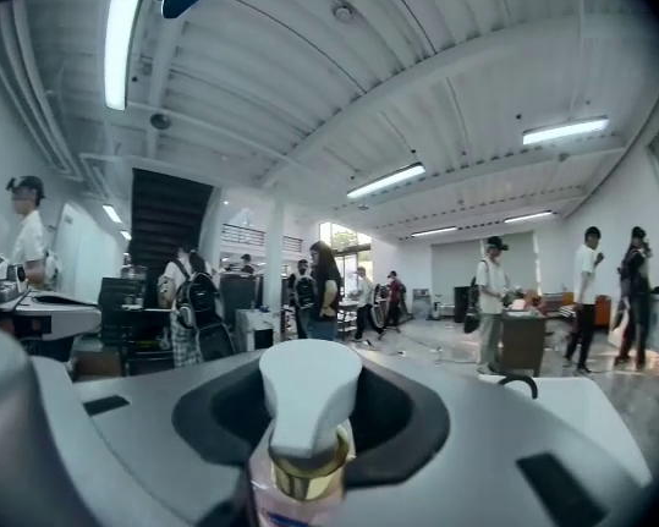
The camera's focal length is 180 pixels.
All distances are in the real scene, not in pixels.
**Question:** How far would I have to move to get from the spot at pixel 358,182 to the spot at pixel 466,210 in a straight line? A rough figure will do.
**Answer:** about 3.1 metres

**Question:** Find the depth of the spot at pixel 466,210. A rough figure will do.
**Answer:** about 4.1 metres

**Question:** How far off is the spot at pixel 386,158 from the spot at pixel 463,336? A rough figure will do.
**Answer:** about 4.1 metres

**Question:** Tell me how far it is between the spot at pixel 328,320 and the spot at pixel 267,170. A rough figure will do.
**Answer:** about 2.4 metres

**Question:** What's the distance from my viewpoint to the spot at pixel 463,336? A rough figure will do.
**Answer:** about 3.7 metres

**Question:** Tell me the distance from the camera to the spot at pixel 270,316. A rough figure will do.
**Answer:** about 2.3 metres

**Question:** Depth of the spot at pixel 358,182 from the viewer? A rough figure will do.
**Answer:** about 3.1 metres

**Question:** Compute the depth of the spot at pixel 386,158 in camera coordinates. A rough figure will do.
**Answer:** about 2.4 metres

